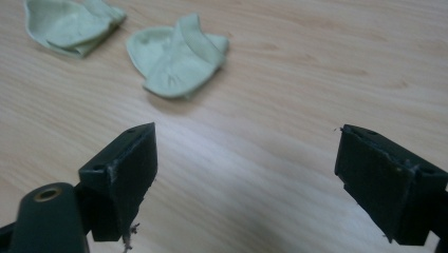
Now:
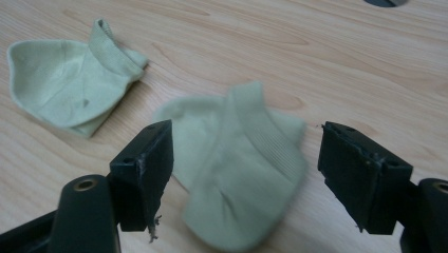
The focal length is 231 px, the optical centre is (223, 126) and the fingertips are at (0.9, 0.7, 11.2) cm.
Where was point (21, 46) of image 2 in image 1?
[33, 1]
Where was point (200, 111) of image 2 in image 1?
[159, 37]
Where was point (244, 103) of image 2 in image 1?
[186, 26]
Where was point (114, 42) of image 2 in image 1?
out of view
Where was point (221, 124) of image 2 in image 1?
[171, 40]
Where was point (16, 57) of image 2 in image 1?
[30, 8]
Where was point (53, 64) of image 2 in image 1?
[56, 17]
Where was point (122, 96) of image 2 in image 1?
[106, 31]
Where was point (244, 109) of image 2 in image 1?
[186, 28]
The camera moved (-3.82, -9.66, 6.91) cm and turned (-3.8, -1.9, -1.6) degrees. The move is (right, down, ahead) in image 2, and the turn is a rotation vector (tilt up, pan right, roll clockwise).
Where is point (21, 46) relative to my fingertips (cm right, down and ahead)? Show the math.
Match in image 1: (33, 1)
Lens distortion: small
Without the rotation = (33, 1) rotated by (3.8, 1.9, 1.6) degrees = (42, -21)
Disparity in y = -21 - 46 = -67 px
Pixels from centre = -21 - 126 = -147 px
Depth = (focal length * move down - pixels from centre * move ahead) / disparity = (231 * (-9.66) - (-147) * 6.91) / (-67) = (-2231.46 - (-1015.77)) / (-67) = -1215.69 / (-67) = 18.1 cm
Right of the camera ≈ -16.0 cm
Down from the camera ≈ -6.3 cm
From the fingertips = (right, down, depth) - fingertips = (-16.0, -6.3, 18.1) - (0.9, 0.7, 11.2) = (-16.9, -7.0, 6.9) cm
Would the fingertips close on that exact spot? no
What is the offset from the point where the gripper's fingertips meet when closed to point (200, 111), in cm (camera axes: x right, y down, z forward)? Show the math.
Match in image 1: (159, 37)
Lens distortion: small
Without the rotation = (159, 37) rotated by (3.8, 1.9, 1.6) degrees = (168, 18)
Disparity in y = 18 - 111 = -93 px
Pixels from centre = 18 - 126 = -108 px
Depth = (focal length * move down - pixels from centre * move ahead) / disparity = (231 * (-9.66) - (-108) * 6.91) / (-93) = (-2231.46 - (-746.28)) / (-93) = -1485.18 / (-93) = 16.0 cm
Right of the camera = (x - centre x) * depth / focal length = (200 - 223) * 16.0 / 231 = -1.6 cm
Down from the camera = (y - centre y) * depth / focal length = (111 - 126) * 16.0 / 231 = -1.0 cm
From the fingertips = (right, down, depth) - fingertips = (-1.6, -1.0, 16.0) - (0.9, 0.7, 11.2) = (-2.5, -1.7, 4.8) cm
Would the fingertips close on that exact spot? no
